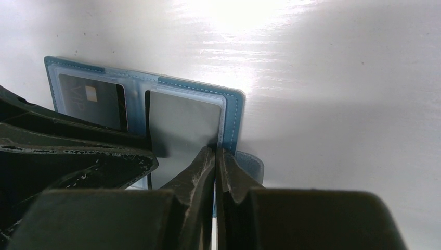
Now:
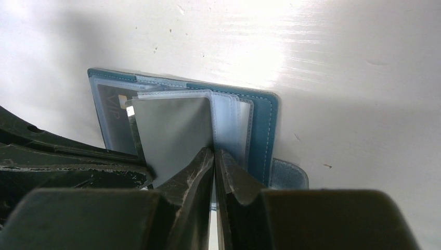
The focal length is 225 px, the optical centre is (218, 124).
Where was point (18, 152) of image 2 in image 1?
moved
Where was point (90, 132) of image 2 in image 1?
hidden
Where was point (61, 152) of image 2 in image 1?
moved
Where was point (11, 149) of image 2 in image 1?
moved
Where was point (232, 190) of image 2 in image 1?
on the gripper
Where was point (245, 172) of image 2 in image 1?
on the gripper
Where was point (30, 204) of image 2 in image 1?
on the gripper
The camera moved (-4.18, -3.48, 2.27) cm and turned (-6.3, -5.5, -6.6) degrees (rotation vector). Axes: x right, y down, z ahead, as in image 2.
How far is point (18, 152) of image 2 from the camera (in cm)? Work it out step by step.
In image 1: it moved, so can't triangulate
Estimated depth: about 12.8 cm
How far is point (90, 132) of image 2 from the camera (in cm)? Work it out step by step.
In image 1: hidden, so can't triangulate
Estimated depth: about 23.1 cm
